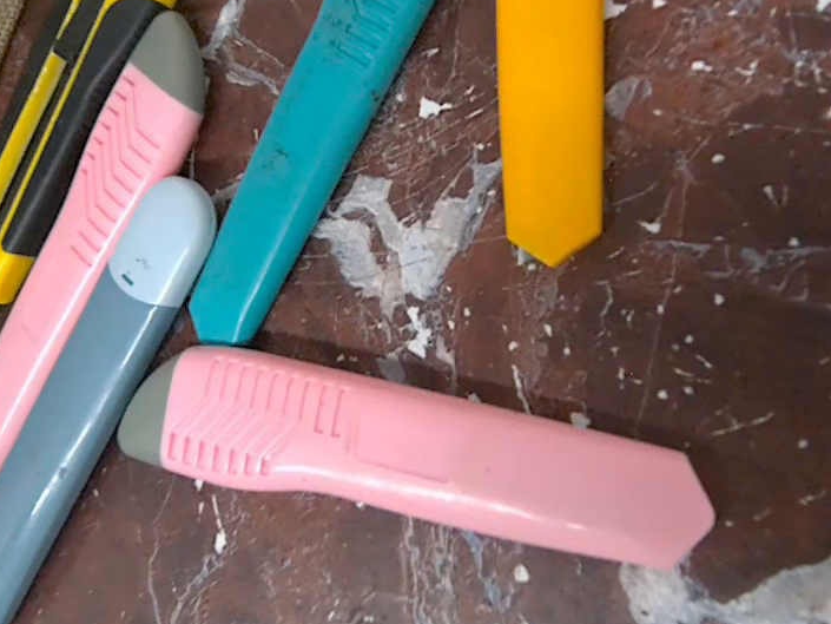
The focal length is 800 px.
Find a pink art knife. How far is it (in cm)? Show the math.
Pixel: (434, 459)
Edges: (136, 397), (714, 520)
Size in the image = √((714 − 136)² + (520 − 397)²) = 591 px
Physical size ≈ 15.5 cm
Depth = focal length × physical size / size in the image = 800 × 15.5 / 591 = 21.0 cm
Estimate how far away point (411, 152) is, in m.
0.222
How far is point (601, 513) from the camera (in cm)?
17.8
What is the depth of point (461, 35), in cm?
22.1
